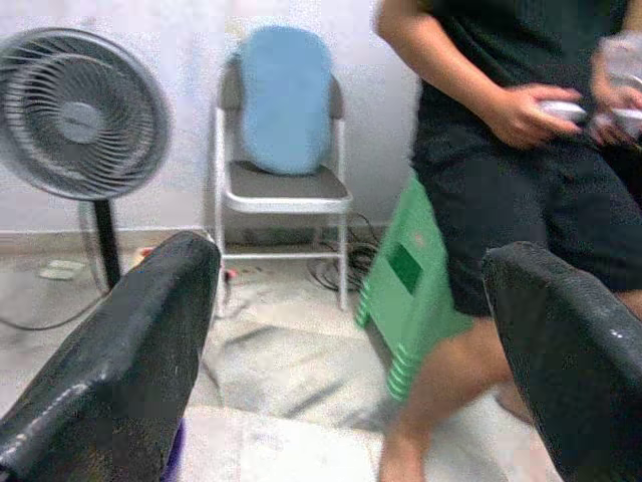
Q1. Find the depth of the spot at (26, 346). (in m) Digits only.
A1. 1.080

Q2. Compare the spot at (292, 382) with the spot at (140, 63): which one is closer to the camera?
A2. spot at (140, 63)

Q3. What is the depth value of the spot at (347, 297)? (in m) Digits only.
A3. 1.360

Q4. How far do you reckon the spot at (140, 63) is from the spot at (347, 297)? (in m) Digits only.
A4. 0.930

Q5. depth from camera for the spot at (21, 338)
(in m) Digits only.
A5. 1.103

Q6. How far away does the spot at (390, 400) sit from the point where this was shot? (in m) Digits only.
A6. 1.030

Q7. Depth of the spot at (466, 215) from the viewer? (in m) Digits only.
A7. 0.660

Q8. Find the real distance, not the image one, between the spot at (466, 215) and the spot at (292, 382). (in m) Digits only.
A8. 0.633

